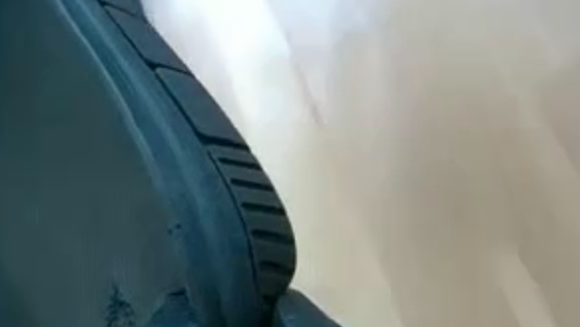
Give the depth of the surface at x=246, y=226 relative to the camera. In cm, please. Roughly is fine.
About 10 centimetres

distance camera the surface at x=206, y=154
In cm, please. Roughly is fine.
About 10 centimetres

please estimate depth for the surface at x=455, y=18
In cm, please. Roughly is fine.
About 31 centimetres

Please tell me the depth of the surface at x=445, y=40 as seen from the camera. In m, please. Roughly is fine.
About 0.31 metres

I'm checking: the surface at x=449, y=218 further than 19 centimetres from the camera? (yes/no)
Yes

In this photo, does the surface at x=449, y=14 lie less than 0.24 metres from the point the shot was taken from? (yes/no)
No

